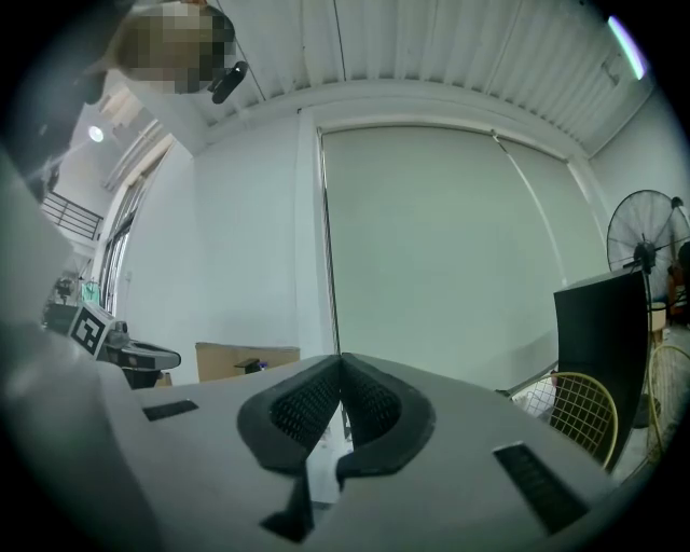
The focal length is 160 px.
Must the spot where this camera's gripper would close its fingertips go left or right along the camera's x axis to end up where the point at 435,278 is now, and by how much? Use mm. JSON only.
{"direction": "right", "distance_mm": 482}

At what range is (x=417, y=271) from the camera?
2.622 ft

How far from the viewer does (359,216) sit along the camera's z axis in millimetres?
906

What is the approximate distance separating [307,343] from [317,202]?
2.226ft

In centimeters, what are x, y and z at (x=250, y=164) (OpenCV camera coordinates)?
(-63.2, -74.1, 90.9)

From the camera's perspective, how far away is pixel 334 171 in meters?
1.006

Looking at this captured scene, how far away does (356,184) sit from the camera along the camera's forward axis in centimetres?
96.1

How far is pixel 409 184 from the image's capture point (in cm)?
92.2

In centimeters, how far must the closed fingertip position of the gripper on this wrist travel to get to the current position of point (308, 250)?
59.5

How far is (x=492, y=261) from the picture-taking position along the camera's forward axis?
2.488ft

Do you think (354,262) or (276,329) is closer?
(276,329)

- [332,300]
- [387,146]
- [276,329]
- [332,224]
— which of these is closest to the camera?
[276,329]

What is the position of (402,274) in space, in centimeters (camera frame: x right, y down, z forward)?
(30.4, 0.9, 80.5)

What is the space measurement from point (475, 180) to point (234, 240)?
1.610m

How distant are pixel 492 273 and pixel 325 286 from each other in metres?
0.936

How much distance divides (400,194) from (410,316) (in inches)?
27.94

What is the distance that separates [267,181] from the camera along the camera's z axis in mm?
839

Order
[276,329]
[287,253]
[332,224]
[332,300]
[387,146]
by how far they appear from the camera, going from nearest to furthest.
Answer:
[276,329] < [287,253] < [332,300] < [332,224] < [387,146]

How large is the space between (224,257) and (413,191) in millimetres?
1153

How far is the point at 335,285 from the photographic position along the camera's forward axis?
831 millimetres

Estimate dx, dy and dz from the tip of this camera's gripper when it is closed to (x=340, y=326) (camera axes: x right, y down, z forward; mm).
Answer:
(-8, 212, 678)

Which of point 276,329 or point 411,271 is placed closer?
point 276,329

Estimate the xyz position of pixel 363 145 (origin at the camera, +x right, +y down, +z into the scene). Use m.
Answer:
(0.157, -0.967, 1.047)

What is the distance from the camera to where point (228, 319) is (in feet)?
2.187

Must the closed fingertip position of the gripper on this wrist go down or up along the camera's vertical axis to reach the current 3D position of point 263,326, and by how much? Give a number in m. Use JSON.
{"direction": "down", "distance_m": 0.176}

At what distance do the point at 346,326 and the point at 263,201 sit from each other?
799mm

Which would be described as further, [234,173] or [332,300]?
[234,173]
